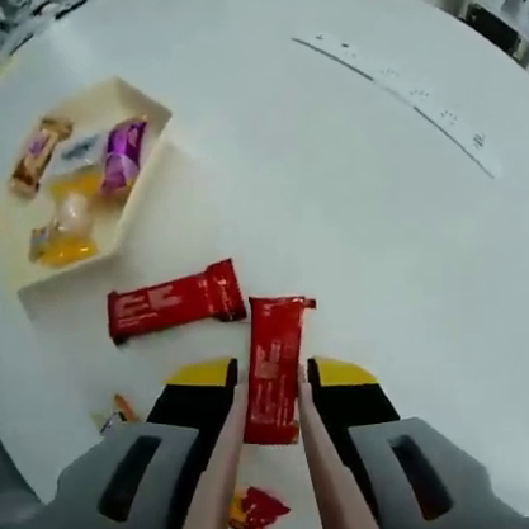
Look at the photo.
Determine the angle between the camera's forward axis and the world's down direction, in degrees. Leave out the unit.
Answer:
15
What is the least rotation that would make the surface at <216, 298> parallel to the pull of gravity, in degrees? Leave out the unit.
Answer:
83
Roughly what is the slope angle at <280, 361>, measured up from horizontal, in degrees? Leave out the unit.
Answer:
10
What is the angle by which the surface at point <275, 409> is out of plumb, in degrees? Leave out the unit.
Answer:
70
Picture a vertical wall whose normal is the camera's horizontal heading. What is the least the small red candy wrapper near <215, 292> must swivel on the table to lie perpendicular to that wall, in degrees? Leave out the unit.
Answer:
78
